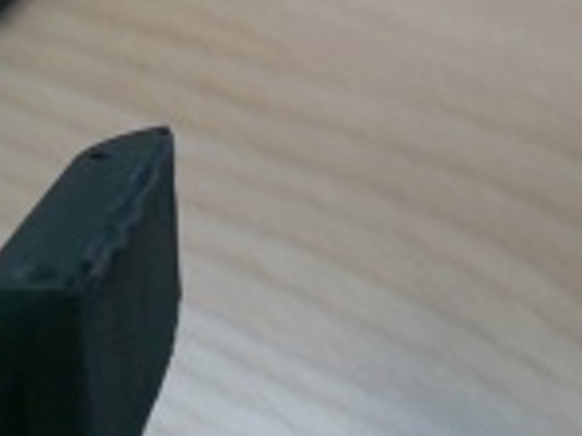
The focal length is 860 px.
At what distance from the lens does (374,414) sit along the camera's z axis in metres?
0.138

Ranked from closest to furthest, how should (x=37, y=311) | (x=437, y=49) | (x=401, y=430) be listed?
(x=37, y=311)
(x=401, y=430)
(x=437, y=49)

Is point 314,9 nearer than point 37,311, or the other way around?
point 37,311

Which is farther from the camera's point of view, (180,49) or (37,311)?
(180,49)

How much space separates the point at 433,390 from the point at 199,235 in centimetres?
5.1

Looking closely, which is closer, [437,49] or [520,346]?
[520,346]

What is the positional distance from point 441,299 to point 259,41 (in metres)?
0.076

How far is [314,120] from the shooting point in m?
0.176

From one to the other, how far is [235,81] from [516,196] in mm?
65

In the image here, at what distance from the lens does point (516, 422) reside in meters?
0.135

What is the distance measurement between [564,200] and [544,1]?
2.23 inches

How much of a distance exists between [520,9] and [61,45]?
10.5cm

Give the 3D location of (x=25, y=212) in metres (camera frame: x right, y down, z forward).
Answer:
(-0.051, -0.002, 0.169)

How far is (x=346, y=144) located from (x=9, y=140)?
0.229ft

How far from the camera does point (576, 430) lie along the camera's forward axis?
0.436 feet

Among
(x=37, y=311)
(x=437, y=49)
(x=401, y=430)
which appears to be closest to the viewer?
(x=37, y=311)

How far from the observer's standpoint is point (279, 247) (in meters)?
0.158

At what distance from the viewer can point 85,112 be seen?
18.4cm

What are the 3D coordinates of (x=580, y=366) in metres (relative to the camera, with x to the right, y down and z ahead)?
(0.047, 0.024, 0.139)

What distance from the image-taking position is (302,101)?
0.591 ft

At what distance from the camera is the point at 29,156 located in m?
0.178

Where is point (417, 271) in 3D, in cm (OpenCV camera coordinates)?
(2.3, 0.9, 15.2)

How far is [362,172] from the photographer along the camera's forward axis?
6.57 inches
